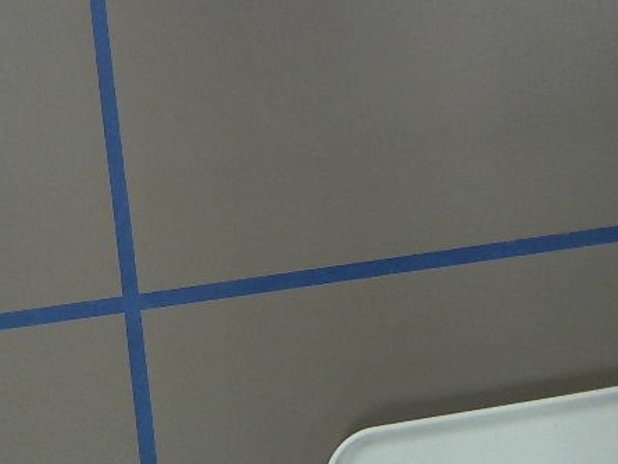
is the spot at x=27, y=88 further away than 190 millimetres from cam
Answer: Yes.
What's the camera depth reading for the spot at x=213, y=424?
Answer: 388 millimetres.
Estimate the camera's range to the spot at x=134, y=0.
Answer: 412 millimetres.
